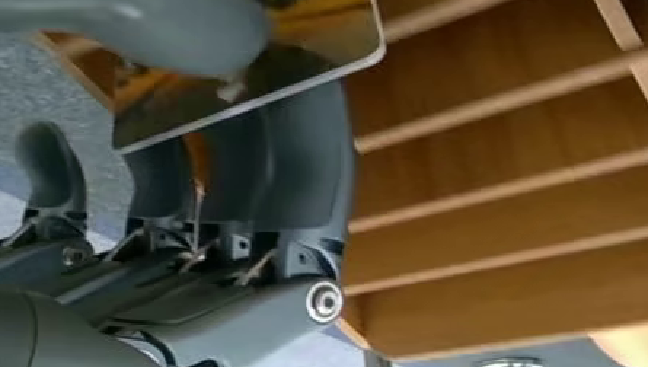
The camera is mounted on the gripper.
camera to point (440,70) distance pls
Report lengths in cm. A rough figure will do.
14 centimetres
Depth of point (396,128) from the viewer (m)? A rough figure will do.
0.14 metres
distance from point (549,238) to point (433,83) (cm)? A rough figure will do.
5 centimetres
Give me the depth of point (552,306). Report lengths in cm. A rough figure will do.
19 centimetres
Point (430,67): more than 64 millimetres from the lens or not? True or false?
true
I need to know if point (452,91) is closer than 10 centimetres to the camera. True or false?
false
